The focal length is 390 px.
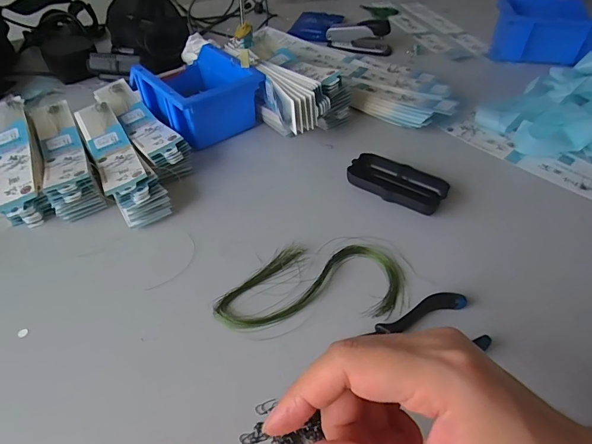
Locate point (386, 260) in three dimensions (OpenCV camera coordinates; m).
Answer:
(0.091, 0.039, 0.396)

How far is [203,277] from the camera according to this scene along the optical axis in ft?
1.26

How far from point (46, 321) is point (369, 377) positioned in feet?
1.06

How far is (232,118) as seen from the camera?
53.5 centimetres

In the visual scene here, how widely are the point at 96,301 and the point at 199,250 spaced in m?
0.10

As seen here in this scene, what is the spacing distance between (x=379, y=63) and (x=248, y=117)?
0.850 ft

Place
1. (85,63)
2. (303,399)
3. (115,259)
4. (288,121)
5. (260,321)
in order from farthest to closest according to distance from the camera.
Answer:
(85,63)
(288,121)
(115,259)
(260,321)
(303,399)

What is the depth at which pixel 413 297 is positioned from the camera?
365 mm

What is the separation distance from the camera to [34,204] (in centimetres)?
42.1

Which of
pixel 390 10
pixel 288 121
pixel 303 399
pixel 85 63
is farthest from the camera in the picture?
pixel 390 10

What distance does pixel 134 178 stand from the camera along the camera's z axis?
1.392 ft

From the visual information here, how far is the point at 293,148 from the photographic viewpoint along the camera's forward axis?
1.742 feet

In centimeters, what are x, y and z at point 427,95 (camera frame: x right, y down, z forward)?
(18.9, -18.2, 56.8)

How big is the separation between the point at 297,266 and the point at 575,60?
25.38 inches

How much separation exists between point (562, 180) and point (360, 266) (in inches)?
11.65

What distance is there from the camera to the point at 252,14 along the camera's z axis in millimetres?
893

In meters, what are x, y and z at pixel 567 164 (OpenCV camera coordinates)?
(0.350, -0.074, 0.508)

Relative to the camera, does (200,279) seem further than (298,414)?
Yes

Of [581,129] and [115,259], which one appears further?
[581,129]

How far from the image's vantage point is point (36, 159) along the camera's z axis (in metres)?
0.46

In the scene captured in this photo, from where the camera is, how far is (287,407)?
15.7 cm

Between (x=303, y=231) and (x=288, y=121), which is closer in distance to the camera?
(x=303, y=231)

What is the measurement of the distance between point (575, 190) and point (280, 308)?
38.6 centimetres
